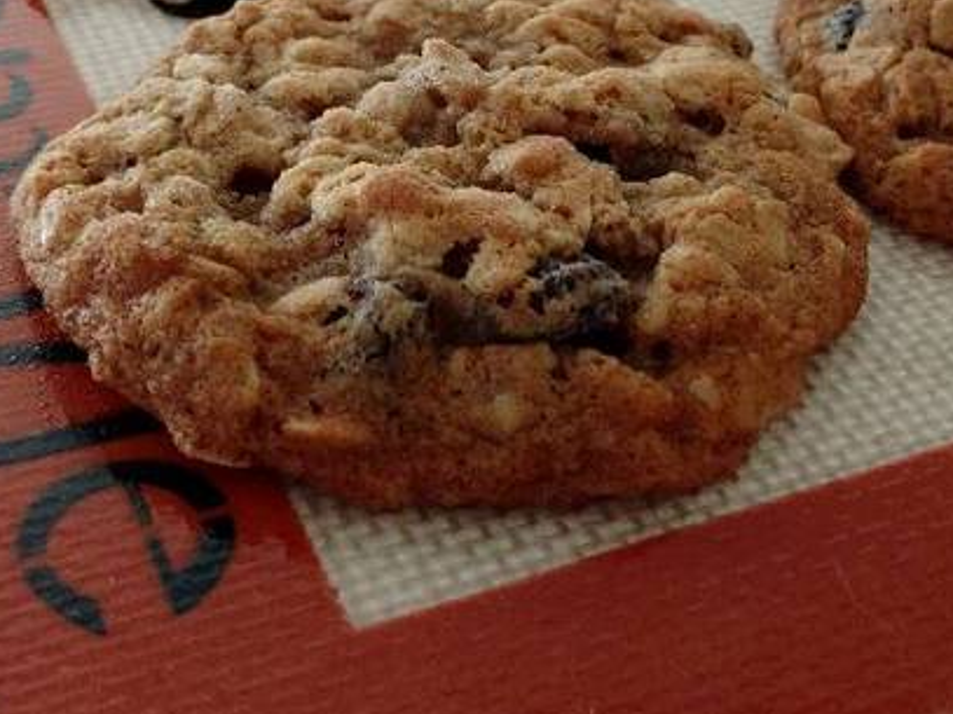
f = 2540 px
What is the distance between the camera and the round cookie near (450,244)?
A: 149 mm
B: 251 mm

B

